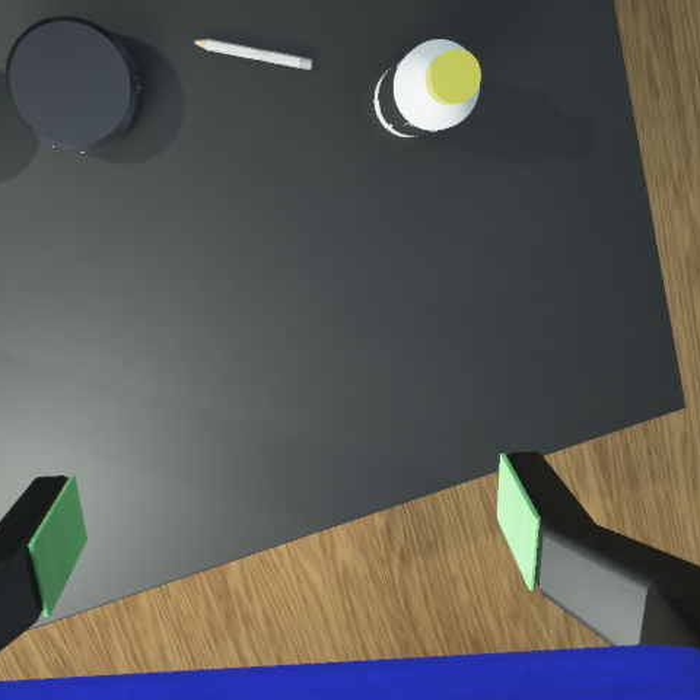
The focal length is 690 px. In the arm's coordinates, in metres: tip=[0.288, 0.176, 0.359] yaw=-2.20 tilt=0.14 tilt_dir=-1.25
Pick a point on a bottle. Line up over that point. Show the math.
Bottle: at (428, 89)
Where the gripper would land: (262, 272)
Offset right in the image ~ 0.104 m
Offset up in the image ~ 0.117 m
Image right, in the arm's axes = (cos(yaw), sin(yaw)) = (cos(-2.20), sin(-2.20)) = (-0.589, -0.808)
Image up, in the arm's axes = (-sin(yaw), cos(yaw)) = (0.808, -0.589)
Move = offset right * image right + offset up * image up = 0.104 * (-0.589, -0.808) + 0.117 * (0.808, -0.589) = (0.033, -0.153) m
New position = tip + move = (0.288, 0.176) + (0.033, -0.153) = (0.321, 0.023) m
Length of the move = sqrt(0.033**2 + (-0.153)**2) = 0.157 m
Lined up before moving (within 0.02 m)? 0.157 >= 0.02, so no
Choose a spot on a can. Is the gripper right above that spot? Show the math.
Can: at (73, 85)
Where the gripper would land: (262, 272)
Offset right in the image ~ -0.115 m
Offset up in the image ~ 0.135 m
Image right, in the arm's axes = (cos(yaw), sin(yaw)) = (cos(-2.20), sin(-2.20)) = (-0.589, -0.808)
Image up, in the arm's axes = (-sin(yaw), cos(yaw)) = (0.808, -0.589)
Move = offset right * image right + offset up * image up = -0.115 * (-0.589, -0.808) + 0.135 * (0.808, -0.589) = (0.177, 0.013) m
New position = tip + move = (0.288, 0.176) + (0.177, 0.013) = (0.465, 0.189) m
Length of the move = sqrt(0.177**2 + 0.013**2) = 0.177 m
Lined up (within 0.02 m)? 0.177 >= 0.02, so no
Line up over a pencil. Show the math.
Pencil: at (255, 53)
Where the gripper would land: (262, 272)
Offset right in the image ~ 0.006 m
Offset up in the image ~ 0.157 m
Image right, in the arm's axes = (cos(yaw), sin(yaw)) = (cos(-2.20), sin(-2.20)) = (-0.589, -0.808)
Image up, in the arm's axes = (-sin(yaw), cos(yaw)) = (0.808, -0.589)
Move = offset right * image right + offset up * image up = 0.006 * (-0.589, -0.808) + 0.157 * (0.808, -0.589) = (0.123, -0.097) m
New position = tip + move = (0.288, 0.176) + (0.123, -0.097) = (0.411, 0.079) m
Length of the move = sqrt(0.123**2 + (-0.097)**2) = 0.157 m
Lined up before moving (within 0.02 m)? 0.157 >= 0.02, so no
